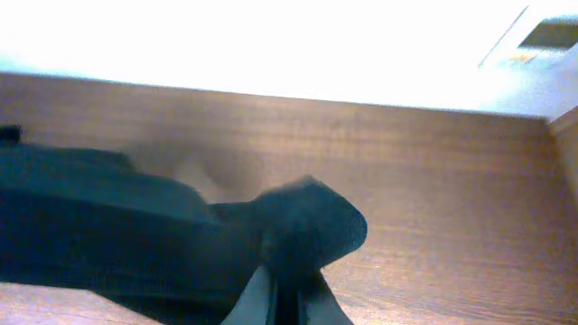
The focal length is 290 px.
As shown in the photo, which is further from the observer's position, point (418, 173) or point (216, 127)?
point (216, 127)

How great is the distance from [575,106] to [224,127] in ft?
2.42

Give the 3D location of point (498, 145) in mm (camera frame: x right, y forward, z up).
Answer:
(462, 633, 34)

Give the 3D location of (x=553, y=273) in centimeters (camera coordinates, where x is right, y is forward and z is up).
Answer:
(47.5, 51.8, -20.1)

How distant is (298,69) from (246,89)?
0.14m

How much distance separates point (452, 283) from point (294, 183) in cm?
33.2

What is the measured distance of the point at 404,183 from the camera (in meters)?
0.59

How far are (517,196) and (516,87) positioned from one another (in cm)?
21.8

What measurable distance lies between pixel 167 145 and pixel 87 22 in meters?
0.27

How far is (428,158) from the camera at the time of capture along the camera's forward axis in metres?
0.62

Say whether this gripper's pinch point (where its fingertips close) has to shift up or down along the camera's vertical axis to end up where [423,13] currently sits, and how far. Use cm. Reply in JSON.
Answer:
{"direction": "up", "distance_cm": 26.9}

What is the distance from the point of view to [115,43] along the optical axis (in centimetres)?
59.3

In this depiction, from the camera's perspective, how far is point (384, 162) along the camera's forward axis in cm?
61.1

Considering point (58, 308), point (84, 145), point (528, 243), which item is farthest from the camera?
point (84, 145)

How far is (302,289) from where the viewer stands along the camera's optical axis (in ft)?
0.22

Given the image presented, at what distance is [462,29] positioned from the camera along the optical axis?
1.559 ft

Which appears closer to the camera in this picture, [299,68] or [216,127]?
[299,68]

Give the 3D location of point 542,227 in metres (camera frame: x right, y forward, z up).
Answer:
(0.489, 0.554, -0.127)

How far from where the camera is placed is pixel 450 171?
1.985ft

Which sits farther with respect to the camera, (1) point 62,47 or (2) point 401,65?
(1) point 62,47

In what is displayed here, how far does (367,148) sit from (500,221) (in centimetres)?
28.8

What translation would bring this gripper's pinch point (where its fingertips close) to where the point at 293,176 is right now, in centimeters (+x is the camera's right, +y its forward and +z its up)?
(1.4, 50.1, 0.4)

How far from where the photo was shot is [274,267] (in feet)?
0.26

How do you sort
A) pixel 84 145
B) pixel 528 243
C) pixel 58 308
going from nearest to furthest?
pixel 58 308, pixel 528 243, pixel 84 145

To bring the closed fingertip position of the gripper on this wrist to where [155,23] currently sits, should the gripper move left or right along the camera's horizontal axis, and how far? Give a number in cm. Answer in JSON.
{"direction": "left", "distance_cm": 24.1}

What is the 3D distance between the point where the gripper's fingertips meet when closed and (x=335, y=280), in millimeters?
457

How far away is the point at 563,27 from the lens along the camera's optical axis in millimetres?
448
